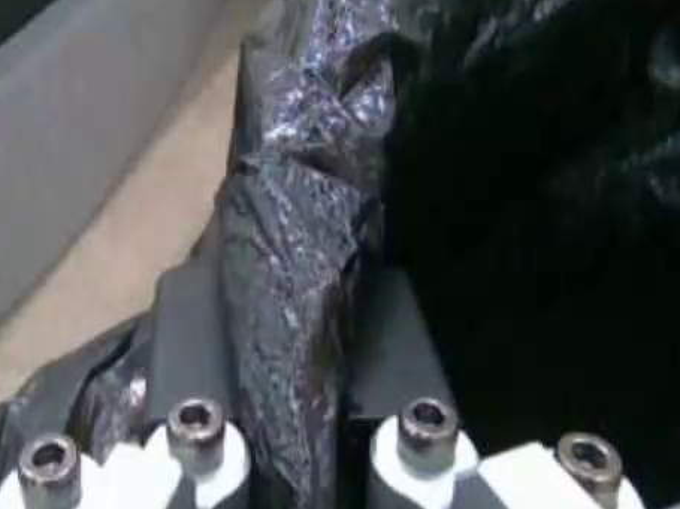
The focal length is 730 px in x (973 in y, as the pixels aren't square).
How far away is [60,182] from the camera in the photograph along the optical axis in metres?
0.76

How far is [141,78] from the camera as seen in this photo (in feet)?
2.96

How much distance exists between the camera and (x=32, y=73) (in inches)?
27.66

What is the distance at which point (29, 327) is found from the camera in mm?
698

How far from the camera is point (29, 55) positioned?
0.70 meters

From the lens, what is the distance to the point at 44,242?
0.74 metres

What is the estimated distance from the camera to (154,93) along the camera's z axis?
0.94 m

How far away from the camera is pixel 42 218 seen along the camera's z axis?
737 mm

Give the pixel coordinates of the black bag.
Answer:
(299, 357)
